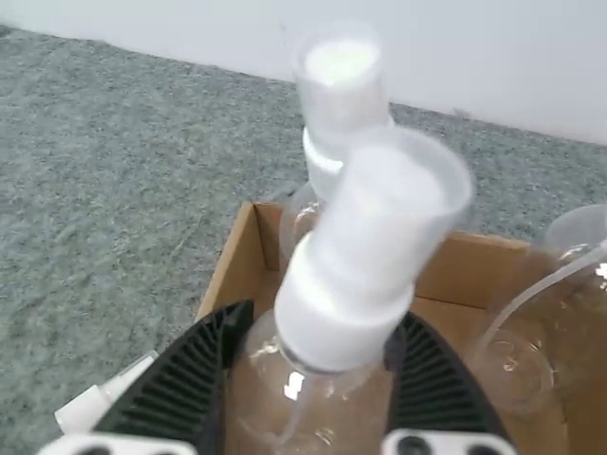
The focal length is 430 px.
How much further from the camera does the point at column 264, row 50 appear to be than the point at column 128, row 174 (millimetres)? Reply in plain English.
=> Relative to the point at column 128, row 174, the point at column 264, row 50 is further back by 58 millimeters.
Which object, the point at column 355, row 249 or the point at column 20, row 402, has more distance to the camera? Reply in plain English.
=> Of the point at column 355, row 249 and the point at column 20, row 402, the more distant from the viewpoint is the point at column 20, row 402.
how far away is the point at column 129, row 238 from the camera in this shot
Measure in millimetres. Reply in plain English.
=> From the viewpoint of this photo, the point at column 129, row 238 is 235 millimeters away.
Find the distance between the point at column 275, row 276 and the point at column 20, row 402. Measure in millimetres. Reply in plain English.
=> A straight line from the point at column 275, row 276 to the point at column 20, row 402 would be 123 millimeters long.
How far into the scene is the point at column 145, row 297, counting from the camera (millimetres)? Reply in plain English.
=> Along the camera's viewing axis, the point at column 145, row 297 is 215 millimeters out.
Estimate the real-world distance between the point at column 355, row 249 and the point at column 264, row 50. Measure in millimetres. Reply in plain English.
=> The distance of the point at column 355, row 249 from the point at column 264, row 50 is about 291 millimeters.
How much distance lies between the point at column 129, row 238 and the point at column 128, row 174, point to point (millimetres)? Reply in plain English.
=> The 3D distance between the point at column 129, row 238 and the point at column 128, row 174 comes to 49 millimeters.
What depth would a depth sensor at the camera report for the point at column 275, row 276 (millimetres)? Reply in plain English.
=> From where the picture was taken, the point at column 275, row 276 is about 220 millimeters away.
